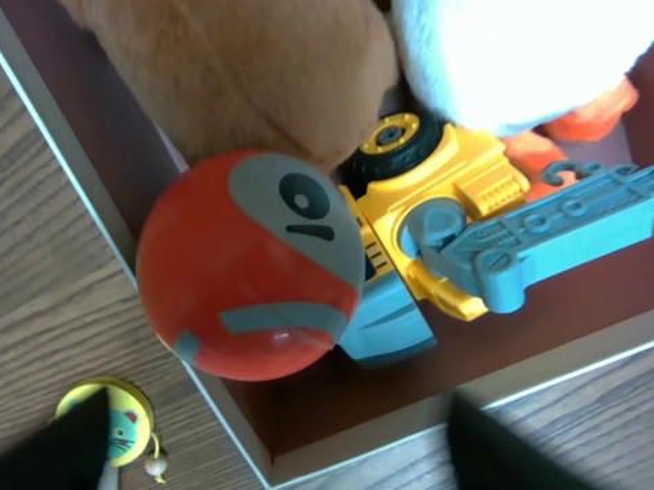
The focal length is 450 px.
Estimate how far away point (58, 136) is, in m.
0.11
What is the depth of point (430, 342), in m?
0.15
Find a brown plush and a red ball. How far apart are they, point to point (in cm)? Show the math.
Brown plush: at (255, 71), depth ≈ 11.5 cm
Red ball: at (251, 270), depth ≈ 9.2 cm
Difference across the image ≈ 5.0 cm
Depth difference = 11.5 − 9.2 = 2.3 cm
Total distance = √(difference across the image² + depth difference²) = √(5.0² + 2.3²) = 5.5 cm
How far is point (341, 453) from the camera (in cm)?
14.0
